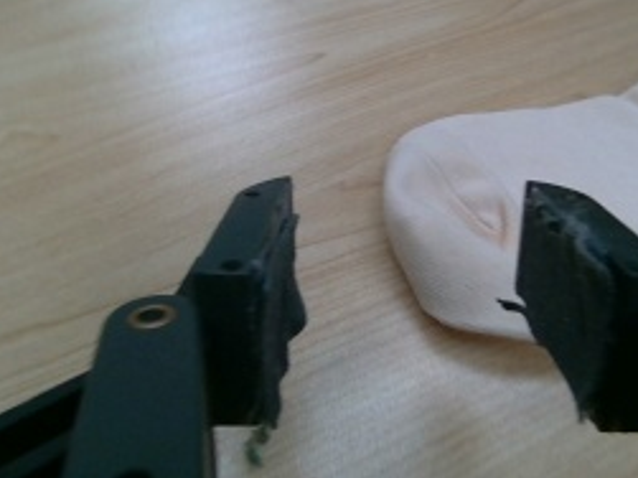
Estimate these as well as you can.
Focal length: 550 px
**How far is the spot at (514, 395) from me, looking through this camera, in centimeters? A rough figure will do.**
13 cm

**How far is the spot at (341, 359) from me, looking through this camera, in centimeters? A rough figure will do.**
13 cm

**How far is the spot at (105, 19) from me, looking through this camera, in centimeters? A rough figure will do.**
21 cm

